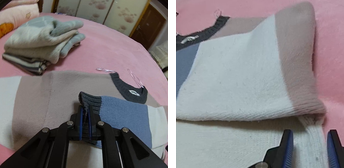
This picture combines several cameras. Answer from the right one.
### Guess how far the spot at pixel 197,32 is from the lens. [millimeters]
304 millimeters

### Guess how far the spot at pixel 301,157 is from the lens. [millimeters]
112 millimeters

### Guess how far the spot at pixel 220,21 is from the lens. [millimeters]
288 millimeters

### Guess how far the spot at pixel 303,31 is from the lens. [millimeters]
168 millimeters

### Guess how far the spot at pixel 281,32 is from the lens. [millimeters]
176 millimeters

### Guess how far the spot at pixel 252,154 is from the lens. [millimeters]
126 millimeters

